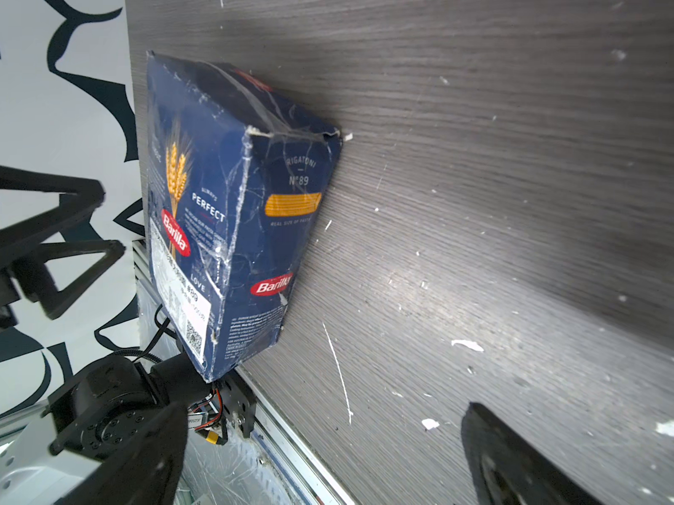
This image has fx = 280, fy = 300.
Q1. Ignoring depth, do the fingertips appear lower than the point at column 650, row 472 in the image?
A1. No.

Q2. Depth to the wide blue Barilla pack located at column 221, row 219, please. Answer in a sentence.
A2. The depth of the wide blue Barilla pack located at column 221, row 219 is 6.5 inches.

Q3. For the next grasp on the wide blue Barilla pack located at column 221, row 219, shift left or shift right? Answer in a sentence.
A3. To grasp the wide blue Barilla pack located at column 221, row 219, the jaws have to slide left.

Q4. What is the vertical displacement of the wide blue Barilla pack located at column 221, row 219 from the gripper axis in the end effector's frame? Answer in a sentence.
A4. The up/down offset of the wide blue Barilla pack located at column 221, row 219 from the tool axis, in the tool frame, is 1.2 inches up.

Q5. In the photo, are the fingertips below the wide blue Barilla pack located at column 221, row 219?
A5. Yes.

